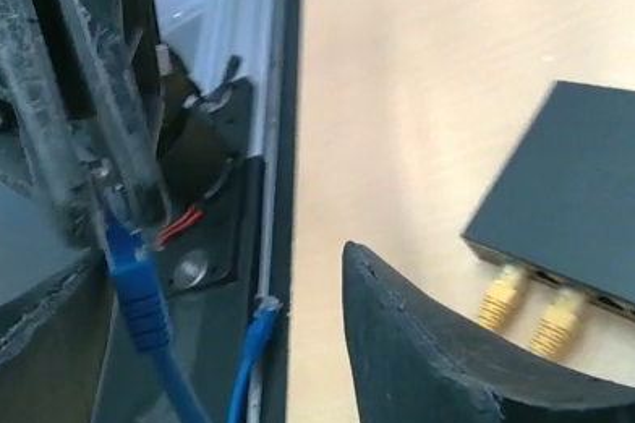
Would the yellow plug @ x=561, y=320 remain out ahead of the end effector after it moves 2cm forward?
yes
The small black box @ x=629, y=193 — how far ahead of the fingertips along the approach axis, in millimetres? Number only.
88
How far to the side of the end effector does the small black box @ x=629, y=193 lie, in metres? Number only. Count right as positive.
+0.168
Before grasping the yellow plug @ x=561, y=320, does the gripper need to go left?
no
